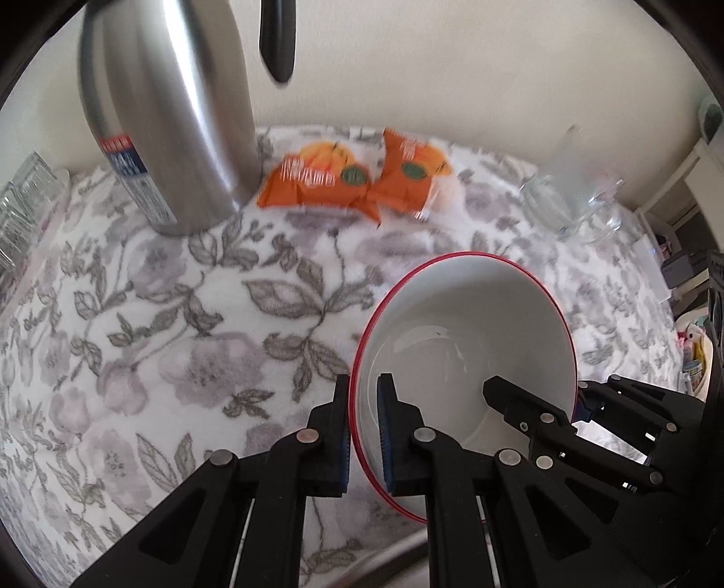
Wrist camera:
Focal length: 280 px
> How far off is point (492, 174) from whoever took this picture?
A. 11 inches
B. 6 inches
A.
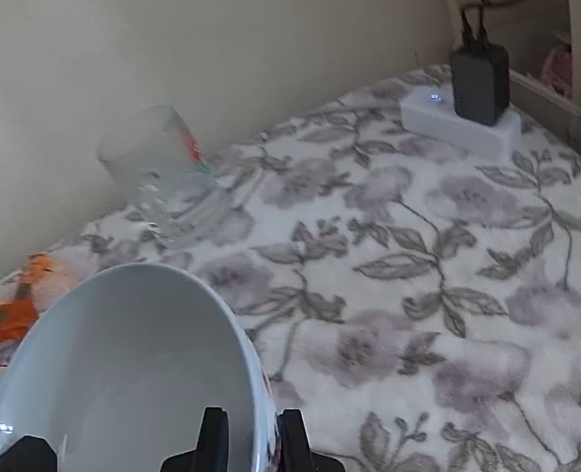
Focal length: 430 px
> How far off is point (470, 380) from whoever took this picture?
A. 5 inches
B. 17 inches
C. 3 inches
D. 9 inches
D.
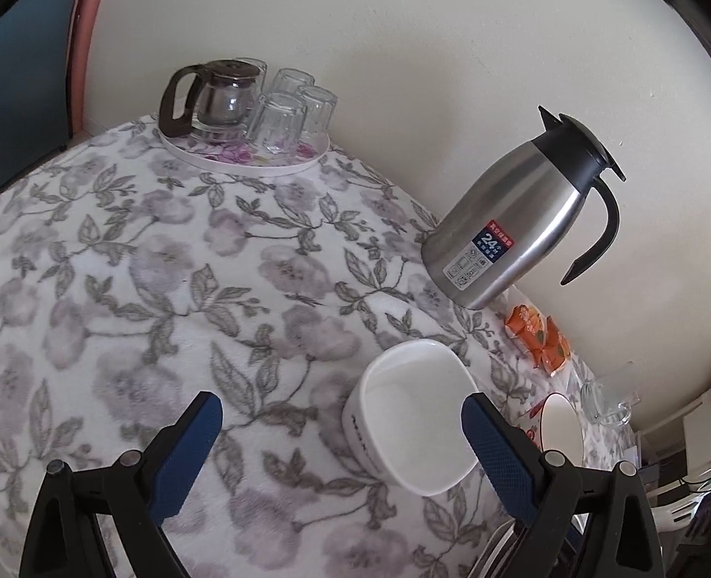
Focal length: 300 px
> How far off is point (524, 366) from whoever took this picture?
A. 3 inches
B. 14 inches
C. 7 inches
B.
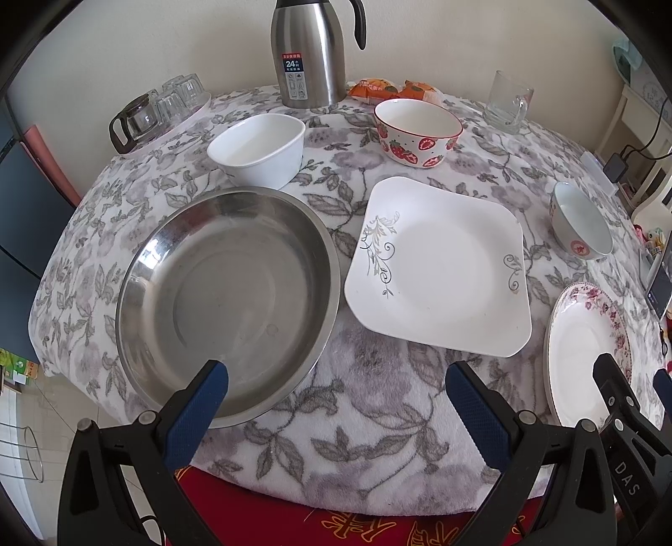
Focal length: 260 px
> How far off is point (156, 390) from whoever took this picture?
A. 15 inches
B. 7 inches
B.
